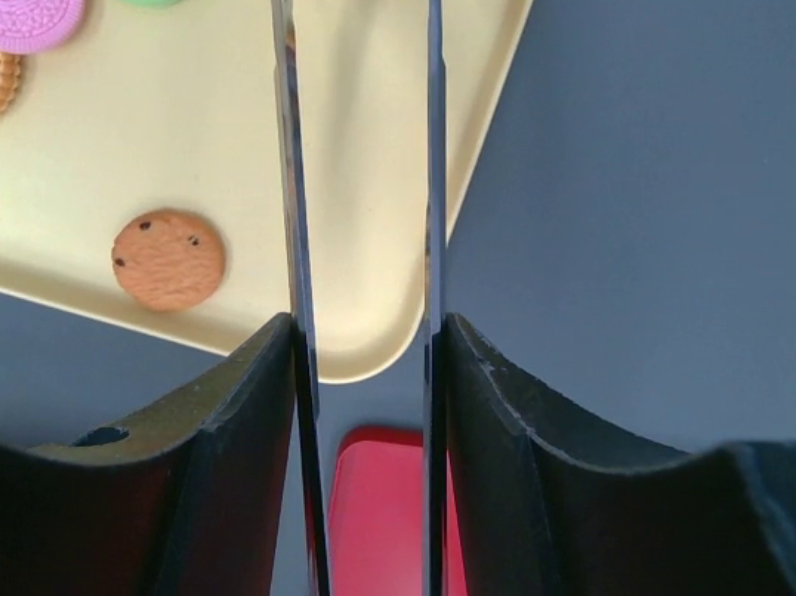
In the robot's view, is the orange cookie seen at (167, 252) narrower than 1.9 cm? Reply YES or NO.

NO.

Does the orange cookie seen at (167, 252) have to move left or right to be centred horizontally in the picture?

Right.

